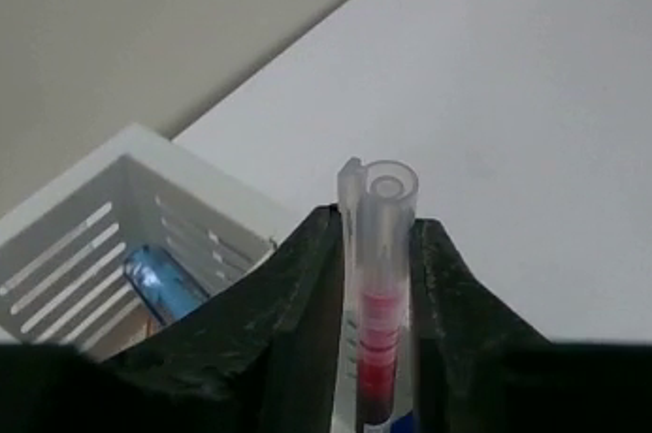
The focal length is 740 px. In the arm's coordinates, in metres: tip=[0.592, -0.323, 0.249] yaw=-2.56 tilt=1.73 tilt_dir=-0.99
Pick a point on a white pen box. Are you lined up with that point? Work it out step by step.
White pen box: at (38, 277)
Going straight down, the gripper lands at: (375, 234)
Error right in the image: about -0.123 m
Error up in the image: about 0.069 m, ignoring height (the point only appears below the landing spot because of the viewpoint)
Image right, in the arm's axes = (cos(yaw), sin(yaw)) = (cos(-2.56), sin(-2.56)) = (-0.836, -0.549)
Image up, in the arm's axes = (-sin(yaw), cos(yaw)) = (0.549, -0.836)
Move = error right * image right + error up * image up = -0.123 * (-0.836, -0.549) + 0.069 * (0.549, -0.836) = (0.141, 0.010) m
New position = tip + move = (0.592, -0.323) + (0.141, 0.010) = (0.733, -0.313) m
Distance to move = sqrt(0.141^2 + 0.010^2) = 0.141 m
Lined up (within 0.02 m)? 0.141 >= 0.02, so no
